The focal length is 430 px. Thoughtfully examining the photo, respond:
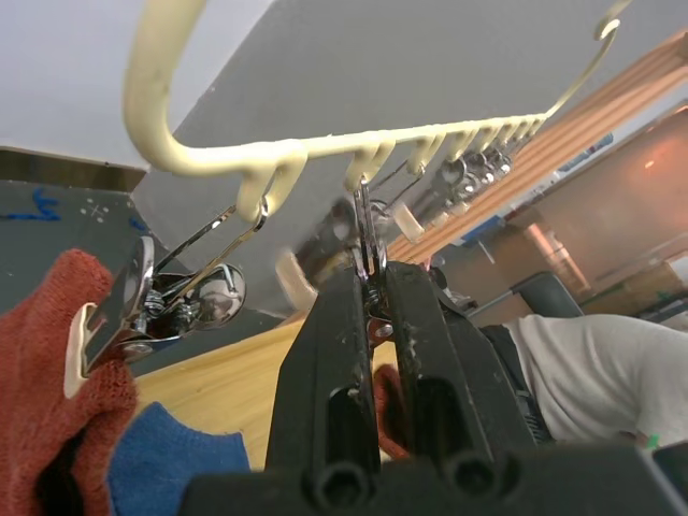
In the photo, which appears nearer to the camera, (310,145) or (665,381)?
(310,145)

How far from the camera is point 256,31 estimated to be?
952 millimetres

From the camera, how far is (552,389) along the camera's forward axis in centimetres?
101.1

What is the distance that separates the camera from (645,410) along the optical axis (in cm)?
89.1

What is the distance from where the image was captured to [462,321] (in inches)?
3.07

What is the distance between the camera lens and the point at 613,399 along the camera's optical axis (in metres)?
0.958

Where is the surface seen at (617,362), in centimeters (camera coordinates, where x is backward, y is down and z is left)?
(-95.2, 24.2, -61.7)

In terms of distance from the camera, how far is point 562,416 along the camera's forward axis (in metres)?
1.006

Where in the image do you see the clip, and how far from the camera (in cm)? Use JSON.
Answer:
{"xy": [366, 231], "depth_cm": 10.9}

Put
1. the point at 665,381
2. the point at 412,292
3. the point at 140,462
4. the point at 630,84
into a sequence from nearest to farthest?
the point at 412,292 < the point at 140,462 < the point at 630,84 < the point at 665,381

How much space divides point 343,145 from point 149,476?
0.266 meters

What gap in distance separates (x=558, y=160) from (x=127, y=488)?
47.8 cm

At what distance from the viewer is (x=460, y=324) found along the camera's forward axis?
0.252 ft

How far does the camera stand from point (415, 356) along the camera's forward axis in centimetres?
6.7

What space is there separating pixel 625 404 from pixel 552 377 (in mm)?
157

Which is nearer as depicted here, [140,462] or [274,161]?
[274,161]

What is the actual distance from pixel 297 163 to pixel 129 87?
3.5cm

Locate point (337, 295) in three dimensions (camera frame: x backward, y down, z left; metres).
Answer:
(-0.088, 0.008, 0.002)
